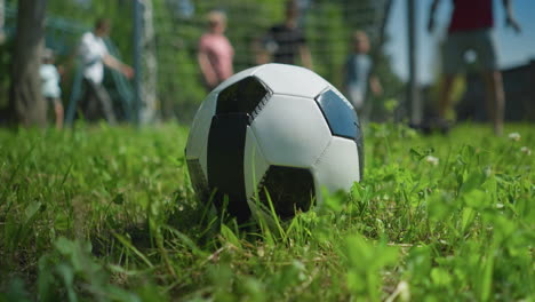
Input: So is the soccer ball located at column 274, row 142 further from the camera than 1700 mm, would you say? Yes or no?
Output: No.
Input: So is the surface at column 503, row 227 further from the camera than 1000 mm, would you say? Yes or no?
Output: No.
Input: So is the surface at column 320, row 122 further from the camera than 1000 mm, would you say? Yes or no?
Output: No.
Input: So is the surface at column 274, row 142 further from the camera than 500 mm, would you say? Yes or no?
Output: Yes.
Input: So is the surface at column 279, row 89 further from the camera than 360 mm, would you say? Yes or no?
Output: Yes.
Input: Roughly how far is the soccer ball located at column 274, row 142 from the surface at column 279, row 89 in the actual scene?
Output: 2.7 in or so.
